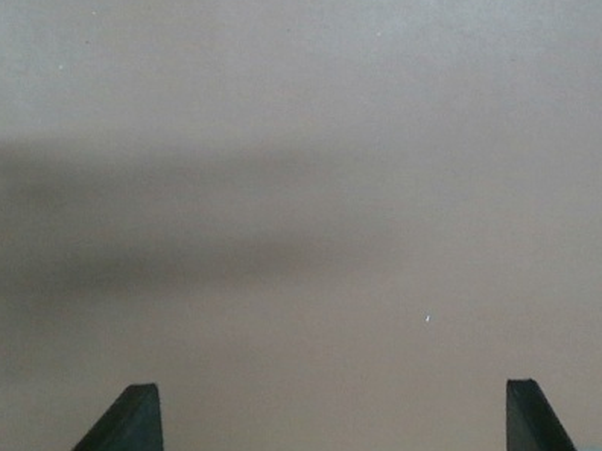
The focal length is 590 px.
Determine whether the spot at <25, 3> is located at a distance greater than 100 centimetres from the camera. True or false? False.
Distance from the spot at <347, 154> to the spot at <57, 192>? 30 centimetres or so.
Range to the spot at <57, 192>? Looks like 63 centimetres.
How far apart, point to point, are the spot at <25, 3> and the spot at <199, 79>? Just about 18 centimetres.
